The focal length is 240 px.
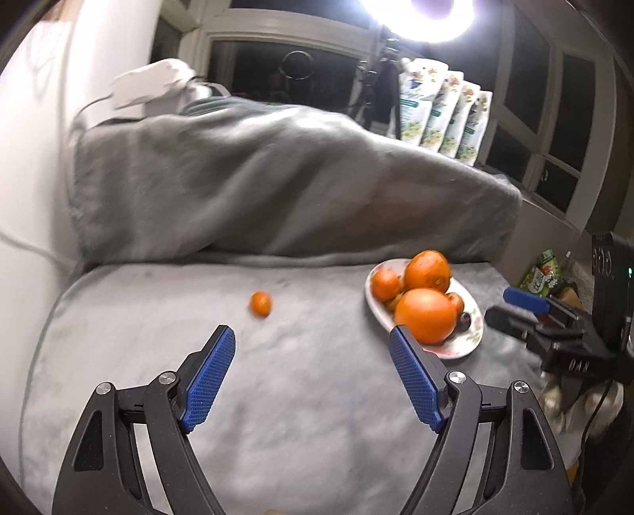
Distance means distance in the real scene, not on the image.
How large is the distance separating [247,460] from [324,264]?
0.285 metres

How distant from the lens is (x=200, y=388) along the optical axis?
0.242ft

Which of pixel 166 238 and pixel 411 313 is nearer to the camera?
pixel 411 313

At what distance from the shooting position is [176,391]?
0.225 feet

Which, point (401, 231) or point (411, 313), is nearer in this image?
point (411, 313)

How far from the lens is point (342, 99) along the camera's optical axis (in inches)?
35.90

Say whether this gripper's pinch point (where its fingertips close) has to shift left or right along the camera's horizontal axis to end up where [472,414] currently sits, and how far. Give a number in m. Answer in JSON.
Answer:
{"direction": "right", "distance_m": 0.050}

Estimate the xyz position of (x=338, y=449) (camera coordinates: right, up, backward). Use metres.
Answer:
(0.023, -0.158, -0.162)

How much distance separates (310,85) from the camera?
2.809 ft

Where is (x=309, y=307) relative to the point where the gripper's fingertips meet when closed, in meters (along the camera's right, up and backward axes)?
(-0.003, -0.019, -0.162)

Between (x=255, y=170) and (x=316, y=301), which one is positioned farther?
(x=316, y=301)

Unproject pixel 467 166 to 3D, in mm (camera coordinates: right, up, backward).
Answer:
(283, 177, -353)

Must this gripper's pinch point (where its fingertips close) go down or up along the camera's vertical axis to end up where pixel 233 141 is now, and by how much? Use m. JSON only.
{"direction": "up", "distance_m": 0.167}

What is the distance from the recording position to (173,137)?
211 mm

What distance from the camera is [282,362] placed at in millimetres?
228

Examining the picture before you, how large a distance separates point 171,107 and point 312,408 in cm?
36.6

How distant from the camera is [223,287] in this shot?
0.292m

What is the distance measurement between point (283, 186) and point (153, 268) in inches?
8.33

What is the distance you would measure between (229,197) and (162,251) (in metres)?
0.123

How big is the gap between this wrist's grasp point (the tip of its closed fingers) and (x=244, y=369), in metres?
0.125

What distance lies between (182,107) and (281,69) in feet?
2.815

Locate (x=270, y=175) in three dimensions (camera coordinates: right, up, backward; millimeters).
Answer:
(-48, 102, -268)

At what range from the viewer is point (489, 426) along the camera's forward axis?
0.569 ft

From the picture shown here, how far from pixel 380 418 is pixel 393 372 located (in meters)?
0.058

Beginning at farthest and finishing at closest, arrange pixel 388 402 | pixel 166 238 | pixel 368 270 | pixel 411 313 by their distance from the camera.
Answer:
pixel 368 270, pixel 166 238, pixel 411 313, pixel 388 402

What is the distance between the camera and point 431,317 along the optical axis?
0.235 m

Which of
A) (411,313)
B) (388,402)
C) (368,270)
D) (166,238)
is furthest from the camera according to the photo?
(368,270)
